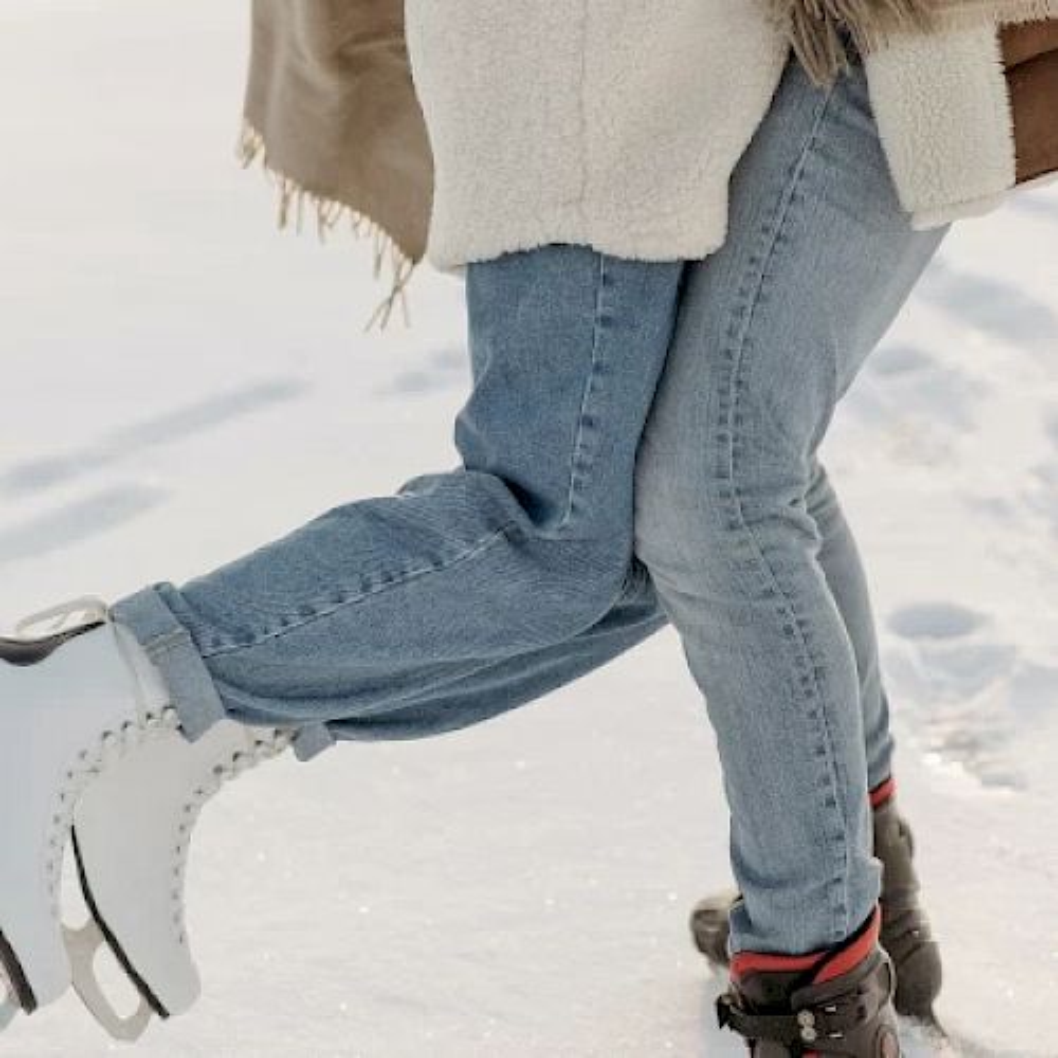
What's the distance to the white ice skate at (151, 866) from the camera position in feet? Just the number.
9.1
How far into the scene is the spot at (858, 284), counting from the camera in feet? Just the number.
8.6
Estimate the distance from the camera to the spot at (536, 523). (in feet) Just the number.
8.7
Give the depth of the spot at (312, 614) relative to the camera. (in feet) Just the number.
8.6
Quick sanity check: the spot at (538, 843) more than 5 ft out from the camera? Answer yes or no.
yes
